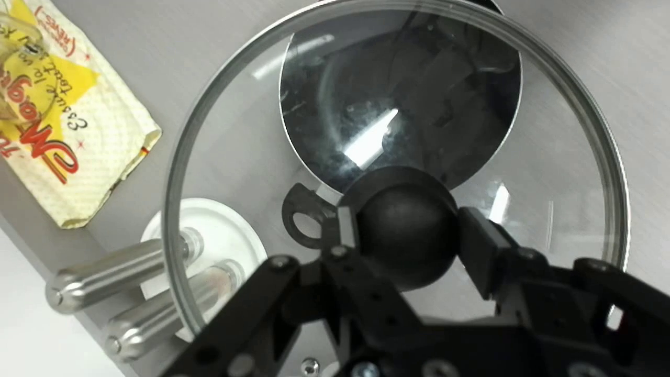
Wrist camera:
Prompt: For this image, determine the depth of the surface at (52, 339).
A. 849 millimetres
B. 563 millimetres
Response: B

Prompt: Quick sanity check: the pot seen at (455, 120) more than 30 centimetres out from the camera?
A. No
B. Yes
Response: A

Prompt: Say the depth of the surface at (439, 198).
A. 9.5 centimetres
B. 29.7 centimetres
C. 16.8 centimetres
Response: C

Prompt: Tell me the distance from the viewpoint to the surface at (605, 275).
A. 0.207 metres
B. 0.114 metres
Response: B

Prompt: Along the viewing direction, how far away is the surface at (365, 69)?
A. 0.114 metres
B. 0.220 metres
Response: B

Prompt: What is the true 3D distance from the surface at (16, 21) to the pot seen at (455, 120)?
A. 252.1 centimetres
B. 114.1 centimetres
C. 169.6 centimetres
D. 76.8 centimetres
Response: D

